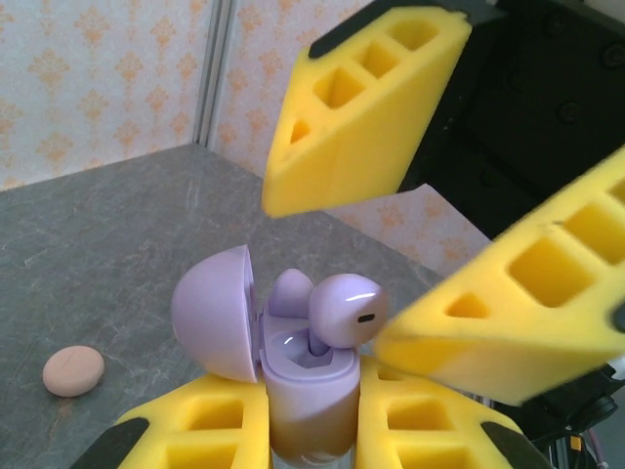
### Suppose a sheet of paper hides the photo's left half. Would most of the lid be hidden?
yes

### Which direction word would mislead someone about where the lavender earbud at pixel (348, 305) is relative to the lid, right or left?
left

